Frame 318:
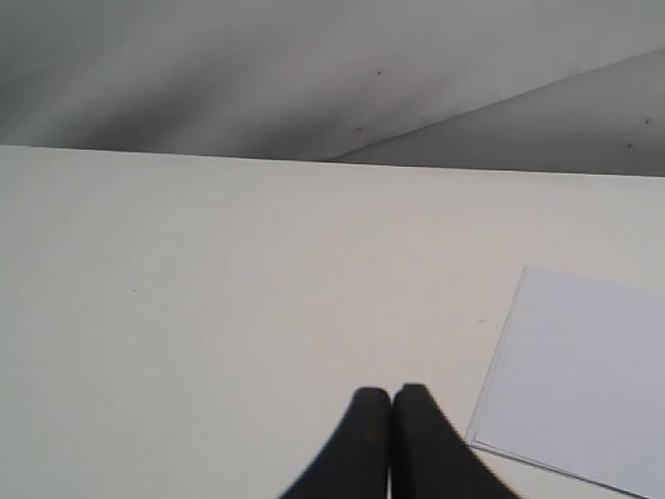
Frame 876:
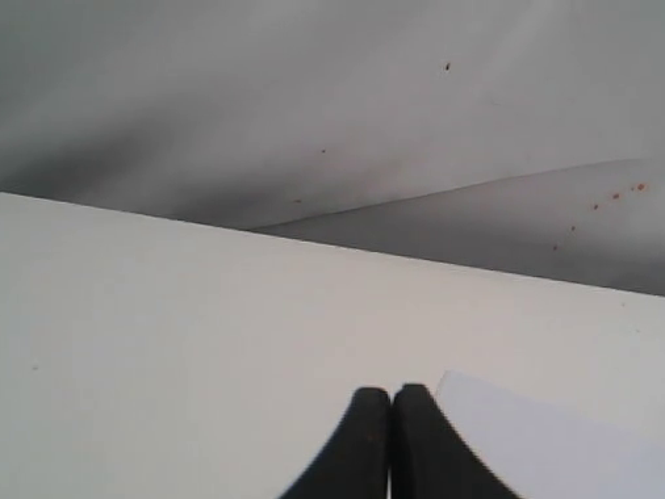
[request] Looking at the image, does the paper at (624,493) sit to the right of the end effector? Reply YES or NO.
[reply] YES
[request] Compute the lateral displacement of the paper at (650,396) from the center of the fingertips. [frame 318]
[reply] Right by 0.17 m
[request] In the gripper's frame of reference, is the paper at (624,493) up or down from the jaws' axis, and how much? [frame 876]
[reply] Down by 0.24 m
